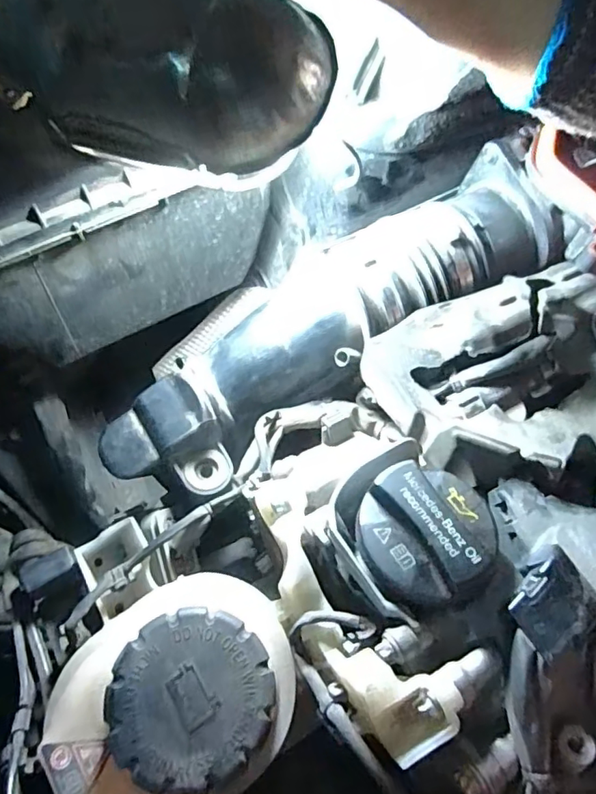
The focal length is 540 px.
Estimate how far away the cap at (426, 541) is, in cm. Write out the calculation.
Opposite edges: (374, 457), (472, 601)
Actual size ~ 7.8 cm
Apparent size = sqrt((472 - 374)**2 + (601 - 457)**2) = 174 px
Distance from the camera = focal length * actual size / apparent size = 540 * 7.8 / 174 = 24.2 cm
